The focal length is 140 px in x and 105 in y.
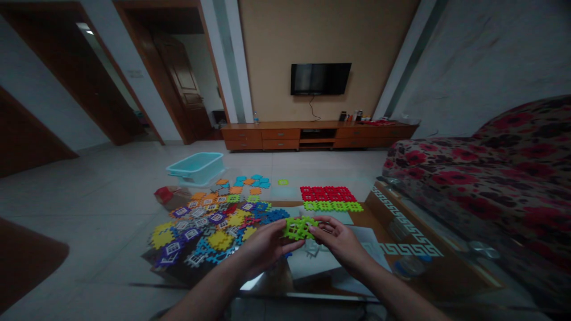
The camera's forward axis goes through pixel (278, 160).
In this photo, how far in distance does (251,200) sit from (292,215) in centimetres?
18.7

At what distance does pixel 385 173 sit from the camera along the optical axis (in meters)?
1.258

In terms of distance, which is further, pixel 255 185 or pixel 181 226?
pixel 255 185

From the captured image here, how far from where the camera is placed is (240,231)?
1.477 ft

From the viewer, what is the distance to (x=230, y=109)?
199.3 cm

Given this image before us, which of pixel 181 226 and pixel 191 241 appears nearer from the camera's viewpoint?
pixel 191 241

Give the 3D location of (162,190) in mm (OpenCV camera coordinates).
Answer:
(-947, 328, 1128)

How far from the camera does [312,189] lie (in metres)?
0.648

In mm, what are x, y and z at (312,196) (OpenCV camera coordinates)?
(148, 211, 597)

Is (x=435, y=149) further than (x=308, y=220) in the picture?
Yes

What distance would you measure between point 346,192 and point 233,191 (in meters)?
0.515

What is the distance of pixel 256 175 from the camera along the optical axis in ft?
2.582

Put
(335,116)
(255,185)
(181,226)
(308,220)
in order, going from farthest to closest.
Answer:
(335,116), (255,185), (181,226), (308,220)

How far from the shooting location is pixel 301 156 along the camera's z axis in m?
1.958

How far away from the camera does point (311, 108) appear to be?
195.8 centimetres

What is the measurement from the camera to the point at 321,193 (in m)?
0.619

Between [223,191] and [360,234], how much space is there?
0.754m

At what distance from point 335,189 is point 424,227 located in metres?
0.365

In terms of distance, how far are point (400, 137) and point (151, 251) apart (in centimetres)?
262.3

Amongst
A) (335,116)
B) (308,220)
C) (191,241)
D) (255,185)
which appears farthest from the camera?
(335,116)

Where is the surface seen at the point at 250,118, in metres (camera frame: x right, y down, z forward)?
(-0.412, -0.828, 2.090)

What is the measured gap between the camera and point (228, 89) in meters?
1.770

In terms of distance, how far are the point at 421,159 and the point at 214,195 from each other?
129.2 cm
